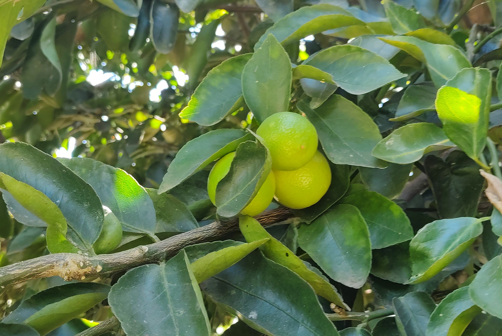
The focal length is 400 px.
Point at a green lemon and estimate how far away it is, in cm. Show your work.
Pixel: (255, 201)
Edge pixels: (211, 170), (271, 201)
Size in the image = √((271 - 211)² + (201 - 170)²) = 68 px
Physical size ≈ 4.6 cm
Depth = focal length · physical size / size in the image = 400 · 4.6 / 68 = 27.1 cm
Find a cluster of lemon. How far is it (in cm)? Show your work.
Pixel: (287, 165)
Edge pixels: (213, 203), (316, 145)
Size in the image = √((316 - 213)² + (203 - 145)²) = 118 px
Physical size ≈ 8.1 cm
Depth = focal length · physical size / size in the image = 400 · 8.1 / 118 = 27.5 cm
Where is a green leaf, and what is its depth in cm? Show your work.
Pixel: (288, 259)
Edge pixels: (239, 218), (349, 309)
Size in the image = √((349 - 239)² + (309 - 218)²) = 143 px
Physical size ≈ 9.3 cm
Depth = focal length · physical size / size in the image = 400 · 9.3 / 143 = 26.0 cm
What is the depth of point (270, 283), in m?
0.257
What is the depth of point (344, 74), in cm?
29.9
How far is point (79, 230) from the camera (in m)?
0.276
